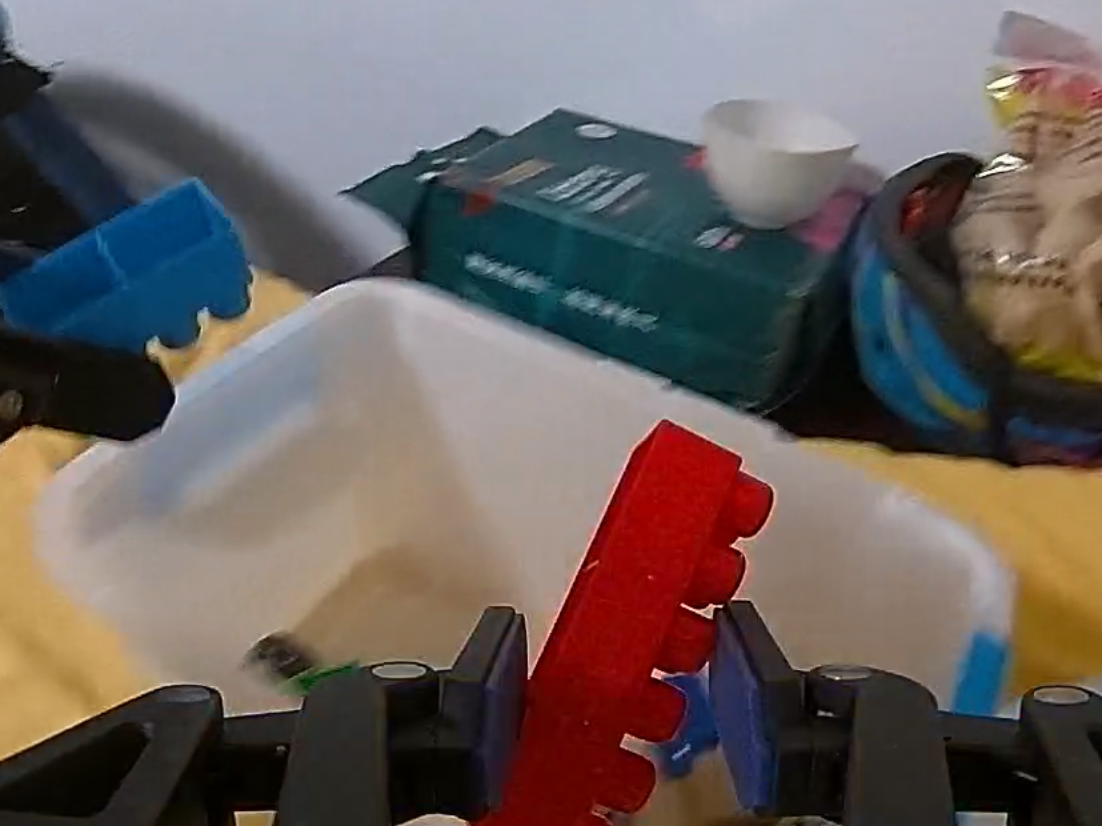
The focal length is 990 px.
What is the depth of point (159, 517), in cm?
30.9
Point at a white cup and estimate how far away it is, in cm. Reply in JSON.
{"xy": [773, 161], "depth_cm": 58.7}
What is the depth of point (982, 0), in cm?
61.3
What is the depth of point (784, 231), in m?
0.630
